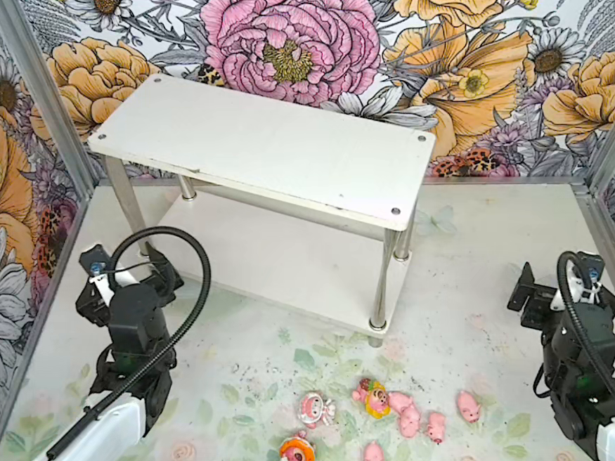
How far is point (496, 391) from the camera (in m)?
0.934
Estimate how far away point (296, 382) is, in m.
0.925
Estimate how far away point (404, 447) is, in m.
0.859
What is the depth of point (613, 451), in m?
0.587
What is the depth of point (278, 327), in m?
0.995
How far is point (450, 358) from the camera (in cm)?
96.7
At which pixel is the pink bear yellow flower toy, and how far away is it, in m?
(375, 395), 0.876 m
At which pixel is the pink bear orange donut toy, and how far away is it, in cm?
(296, 453), 80.8 cm
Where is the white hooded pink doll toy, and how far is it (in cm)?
(313, 410), 85.5 cm
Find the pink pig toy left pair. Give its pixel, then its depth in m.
(408, 419), 0.852 m
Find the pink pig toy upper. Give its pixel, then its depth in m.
(404, 403), 0.884 m
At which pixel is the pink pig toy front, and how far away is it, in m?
(374, 455), 0.826 m
